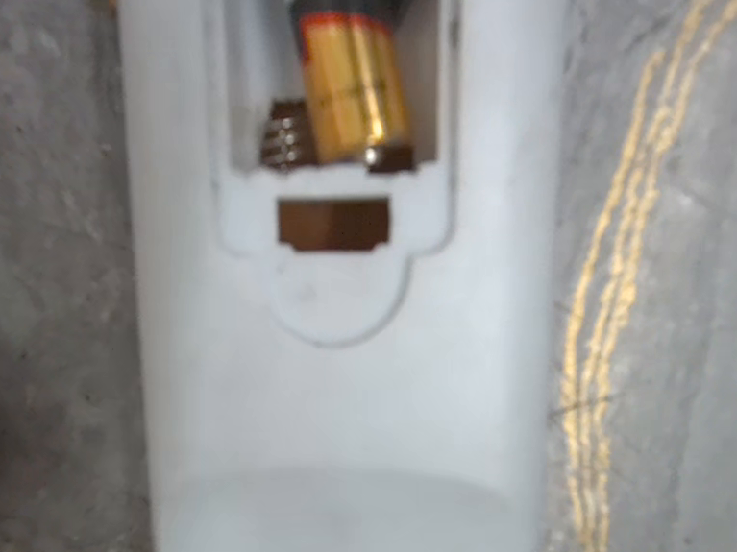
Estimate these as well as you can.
Looking at this photo, what's the depth of the spot at pixel (485, 315)?
Answer: 2.9 inches
Looking at this photo, what's the depth of the white remote control located at (344, 472)?
Answer: 2.9 inches
Looking at this photo, what's the depth of the spot at pixel (692, 548)?
Answer: 3.8 inches
